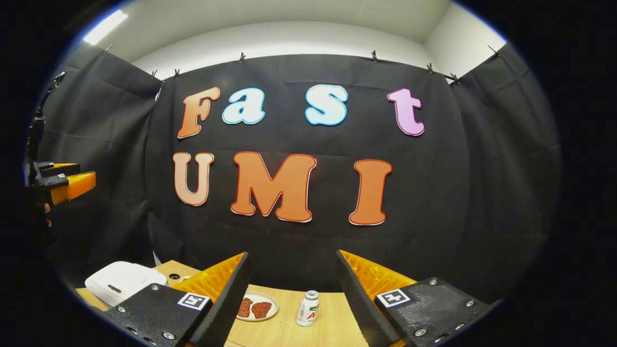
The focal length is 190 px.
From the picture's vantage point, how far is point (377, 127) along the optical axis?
29.47 inches

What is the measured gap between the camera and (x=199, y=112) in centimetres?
81.2

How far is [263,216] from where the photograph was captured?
0.743 meters

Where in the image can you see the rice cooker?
[122, 282]

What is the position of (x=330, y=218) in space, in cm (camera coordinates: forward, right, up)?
(71.9, 9.3, -20.9)

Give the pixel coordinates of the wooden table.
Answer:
[289,333]

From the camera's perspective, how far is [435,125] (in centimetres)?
73.4

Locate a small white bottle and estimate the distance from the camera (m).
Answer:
[309,309], 0.371 m

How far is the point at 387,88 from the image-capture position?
0.775 m

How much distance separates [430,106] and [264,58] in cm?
96.2

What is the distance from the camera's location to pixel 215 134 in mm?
790

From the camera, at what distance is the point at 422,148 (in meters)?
0.724

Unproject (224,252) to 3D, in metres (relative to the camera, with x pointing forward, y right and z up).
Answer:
(0.753, -0.406, -0.450)

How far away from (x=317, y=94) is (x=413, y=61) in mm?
894

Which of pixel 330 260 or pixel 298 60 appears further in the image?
pixel 298 60

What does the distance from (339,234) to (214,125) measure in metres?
0.824

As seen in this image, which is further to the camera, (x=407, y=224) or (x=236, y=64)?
(x=236, y=64)

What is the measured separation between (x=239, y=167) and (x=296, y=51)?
969 millimetres

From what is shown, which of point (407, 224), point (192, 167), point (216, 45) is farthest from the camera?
point (216, 45)

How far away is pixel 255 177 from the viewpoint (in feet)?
2.475
